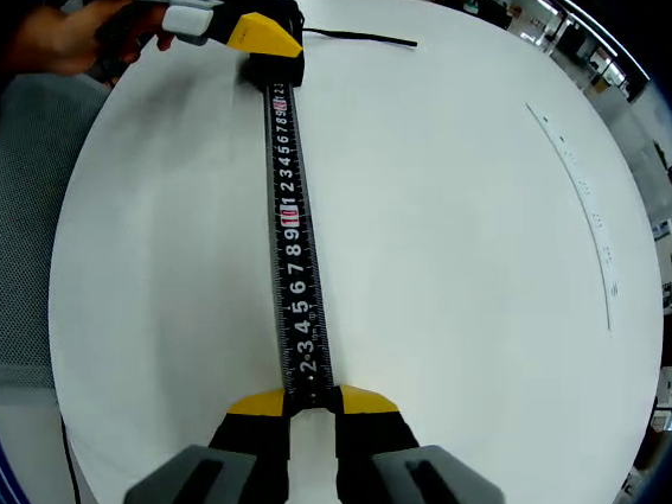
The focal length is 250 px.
grip width for the black tape measure (centimeters):
2.3
the black tape measure depth from viewpoint (centimeters):
12.3
